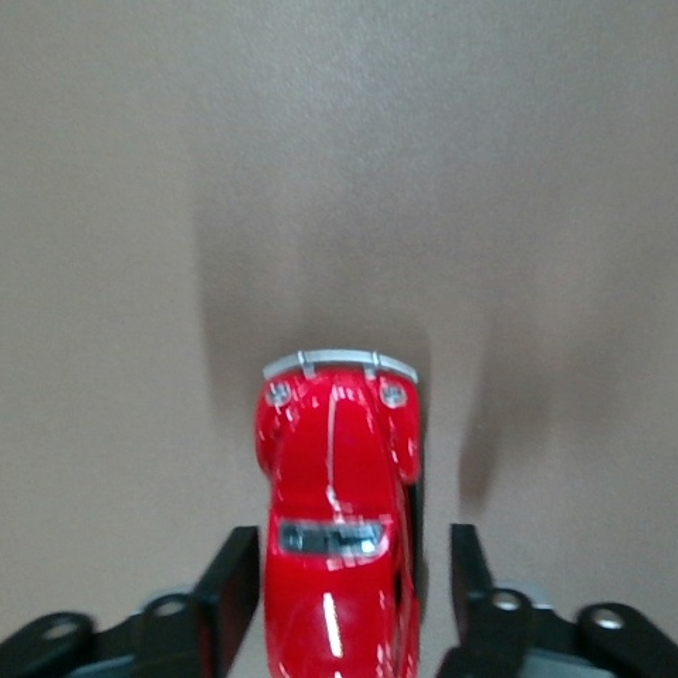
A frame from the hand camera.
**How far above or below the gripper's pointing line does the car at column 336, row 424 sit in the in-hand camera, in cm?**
Shift 4.5 centimeters up to line up.

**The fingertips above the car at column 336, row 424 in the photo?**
No.

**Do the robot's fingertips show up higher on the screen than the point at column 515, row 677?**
Yes.

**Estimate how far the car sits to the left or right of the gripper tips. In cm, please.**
0.3 centimeters to the left to line up with the car.

